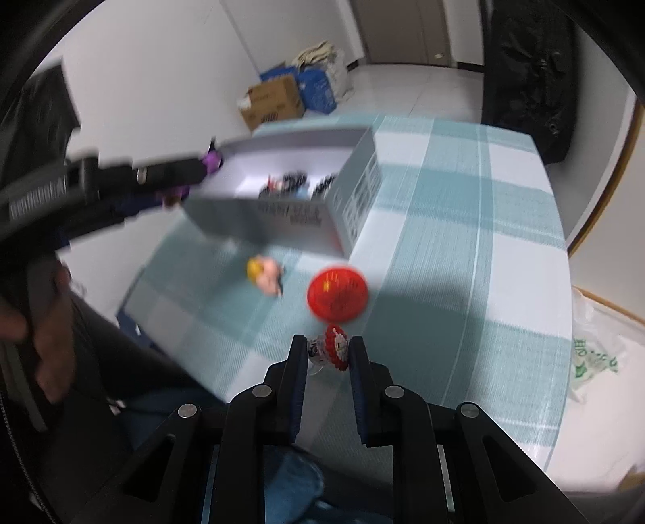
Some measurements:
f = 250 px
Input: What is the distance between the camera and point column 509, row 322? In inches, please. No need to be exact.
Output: About 5 inches from the camera.
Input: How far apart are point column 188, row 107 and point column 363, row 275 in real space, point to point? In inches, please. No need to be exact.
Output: Close to 45 inches.
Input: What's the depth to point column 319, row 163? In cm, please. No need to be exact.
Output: Approximately 23 centimetres.
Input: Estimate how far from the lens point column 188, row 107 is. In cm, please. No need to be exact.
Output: It's about 76 centimetres away.
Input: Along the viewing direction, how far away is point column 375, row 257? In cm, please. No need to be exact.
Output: 18 centimetres or so.
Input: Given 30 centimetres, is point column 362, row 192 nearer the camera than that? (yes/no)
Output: Yes.
